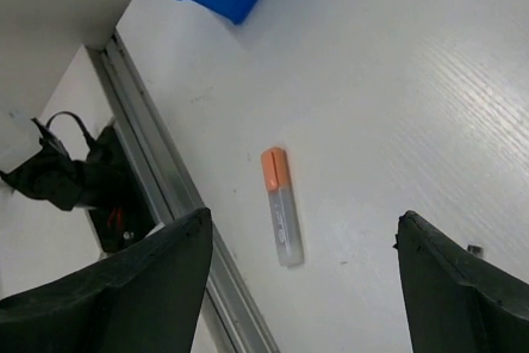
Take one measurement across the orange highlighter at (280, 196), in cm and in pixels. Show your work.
Real size ~ 11.7 cm
Edges: (272, 148), (293, 265)
Size in the image = sqrt((293 - 272)**2 + (265 - 148)**2) = 119 px
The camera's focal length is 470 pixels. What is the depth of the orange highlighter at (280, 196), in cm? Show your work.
Depth = focal length * real size / size in the image = 470 * 11.7 / 119 = 46.2 cm
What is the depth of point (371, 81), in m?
0.429
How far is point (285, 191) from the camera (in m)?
0.458
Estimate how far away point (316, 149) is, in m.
0.453
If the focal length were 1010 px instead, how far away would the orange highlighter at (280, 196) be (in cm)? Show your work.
Depth = focal length * real size / size in the image = 1010 * 11.7 / 119 = 99.3 cm
